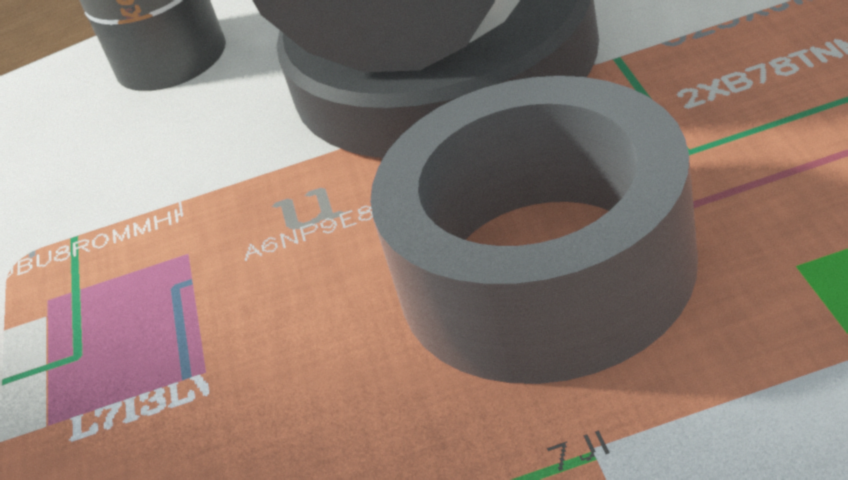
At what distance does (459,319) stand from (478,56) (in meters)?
0.144

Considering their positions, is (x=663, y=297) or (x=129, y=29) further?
(x=129, y=29)

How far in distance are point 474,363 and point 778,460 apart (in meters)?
0.104

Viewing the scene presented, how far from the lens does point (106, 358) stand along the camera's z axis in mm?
458

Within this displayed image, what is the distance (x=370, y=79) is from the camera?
49.8 centimetres

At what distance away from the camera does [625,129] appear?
416mm

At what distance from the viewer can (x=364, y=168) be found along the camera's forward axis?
0.512m

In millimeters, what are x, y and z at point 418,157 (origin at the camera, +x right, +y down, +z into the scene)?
(-2, -30, 430)

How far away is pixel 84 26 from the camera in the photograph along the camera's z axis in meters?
2.580

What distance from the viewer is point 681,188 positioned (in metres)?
0.387

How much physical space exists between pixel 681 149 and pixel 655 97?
0.356ft

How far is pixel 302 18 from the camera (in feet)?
1.584

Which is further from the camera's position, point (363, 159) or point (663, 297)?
point (363, 159)

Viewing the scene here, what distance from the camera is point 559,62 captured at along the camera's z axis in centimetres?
49.7

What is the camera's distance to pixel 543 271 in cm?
37.3

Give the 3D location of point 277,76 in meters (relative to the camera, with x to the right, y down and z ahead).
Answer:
(-0.072, -0.080, 0.584)

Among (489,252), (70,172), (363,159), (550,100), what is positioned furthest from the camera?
(70,172)

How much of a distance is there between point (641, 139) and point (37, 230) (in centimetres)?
27.7

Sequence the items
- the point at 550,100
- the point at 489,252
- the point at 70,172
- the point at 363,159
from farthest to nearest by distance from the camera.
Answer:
1. the point at 70,172
2. the point at 363,159
3. the point at 550,100
4. the point at 489,252

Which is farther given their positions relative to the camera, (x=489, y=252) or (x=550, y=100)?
(x=550, y=100)

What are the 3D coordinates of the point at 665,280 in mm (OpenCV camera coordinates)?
(80, 13, 394)

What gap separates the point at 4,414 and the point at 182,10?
22.4 cm

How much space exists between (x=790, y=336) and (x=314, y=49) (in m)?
0.222
